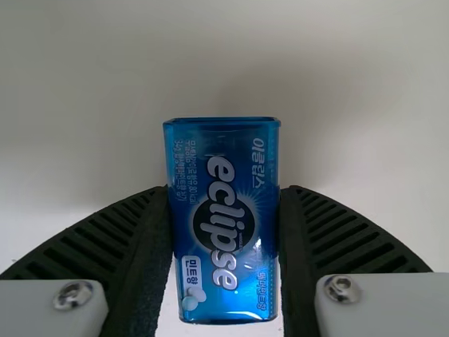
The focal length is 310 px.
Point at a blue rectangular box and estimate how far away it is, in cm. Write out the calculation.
Location: (222, 180)
Edge pixels: (221, 117), (221, 323)
Size in the image = 323 − 117 = 206 px
Real size ≈ 7.1 cm
Distance = focal length × real size ÷ size in the image = 310 × 7.1 ÷ 206 = 10.7 cm
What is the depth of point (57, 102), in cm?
12.4
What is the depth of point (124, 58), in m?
0.125
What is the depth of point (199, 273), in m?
0.107
